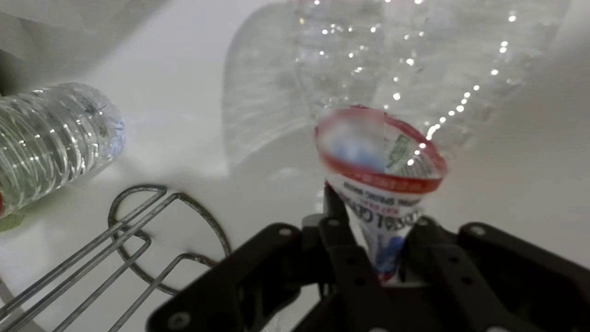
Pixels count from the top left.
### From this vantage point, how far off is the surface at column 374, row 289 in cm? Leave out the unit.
8.5

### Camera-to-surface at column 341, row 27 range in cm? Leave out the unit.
18.7

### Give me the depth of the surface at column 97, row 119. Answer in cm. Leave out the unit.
24.0

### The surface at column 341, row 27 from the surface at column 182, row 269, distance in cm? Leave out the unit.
25.3

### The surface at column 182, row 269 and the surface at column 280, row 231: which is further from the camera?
surface at column 182, row 269

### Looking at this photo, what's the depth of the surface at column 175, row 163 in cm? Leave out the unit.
26.5

